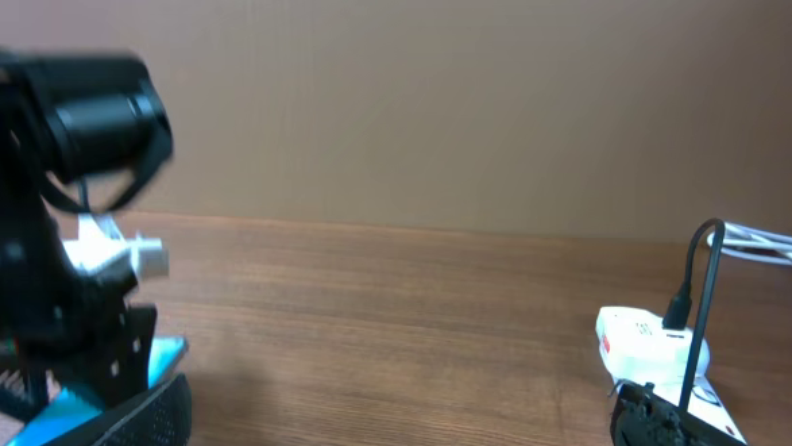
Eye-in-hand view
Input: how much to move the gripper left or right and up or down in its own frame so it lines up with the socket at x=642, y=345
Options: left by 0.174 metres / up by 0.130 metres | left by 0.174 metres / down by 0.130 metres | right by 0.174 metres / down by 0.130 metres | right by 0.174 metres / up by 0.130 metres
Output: right by 0.174 metres / down by 0.130 metres
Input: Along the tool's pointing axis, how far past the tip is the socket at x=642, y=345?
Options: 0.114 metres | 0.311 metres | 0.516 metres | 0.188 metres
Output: 0.188 metres
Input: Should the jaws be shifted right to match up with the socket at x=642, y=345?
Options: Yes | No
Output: Yes
